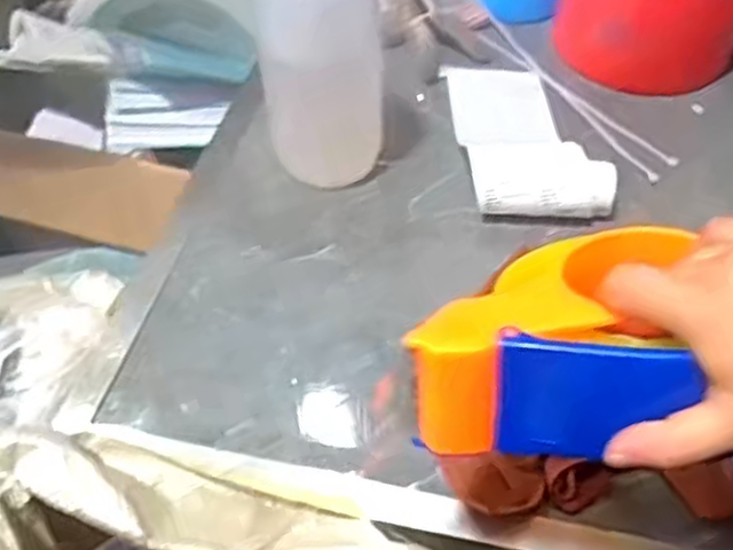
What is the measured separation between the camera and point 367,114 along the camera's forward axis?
671mm

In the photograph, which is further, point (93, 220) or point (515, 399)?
point (93, 220)

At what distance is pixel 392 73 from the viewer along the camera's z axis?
78.7 cm

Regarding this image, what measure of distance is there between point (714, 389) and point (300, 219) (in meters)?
0.410

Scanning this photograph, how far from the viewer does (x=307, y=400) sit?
22.03 inches

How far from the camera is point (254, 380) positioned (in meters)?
0.576

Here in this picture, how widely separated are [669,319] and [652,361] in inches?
0.71

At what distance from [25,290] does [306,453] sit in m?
0.639

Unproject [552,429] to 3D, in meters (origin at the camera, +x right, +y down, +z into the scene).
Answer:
(0.081, 0.067, 0.353)

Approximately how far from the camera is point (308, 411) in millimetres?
554

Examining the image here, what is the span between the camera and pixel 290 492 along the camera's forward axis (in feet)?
1.697

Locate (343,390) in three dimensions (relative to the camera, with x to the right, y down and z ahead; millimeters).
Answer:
(-15, 78, 559)

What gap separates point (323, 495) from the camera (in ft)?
1.703

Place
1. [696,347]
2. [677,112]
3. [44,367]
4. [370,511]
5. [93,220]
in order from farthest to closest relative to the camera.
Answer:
[93,220]
[44,367]
[677,112]
[370,511]
[696,347]

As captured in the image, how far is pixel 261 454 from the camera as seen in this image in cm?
53.9

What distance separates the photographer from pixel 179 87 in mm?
1045

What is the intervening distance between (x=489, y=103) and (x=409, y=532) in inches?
15.92

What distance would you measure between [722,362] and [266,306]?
1.206ft

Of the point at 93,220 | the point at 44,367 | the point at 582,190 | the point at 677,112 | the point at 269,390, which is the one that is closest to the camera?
the point at 269,390

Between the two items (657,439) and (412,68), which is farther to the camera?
(412,68)

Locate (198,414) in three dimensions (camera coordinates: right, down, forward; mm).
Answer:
(-111, 94, 559)

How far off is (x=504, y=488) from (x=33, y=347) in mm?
664

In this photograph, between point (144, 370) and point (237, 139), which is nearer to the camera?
point (144, 370)
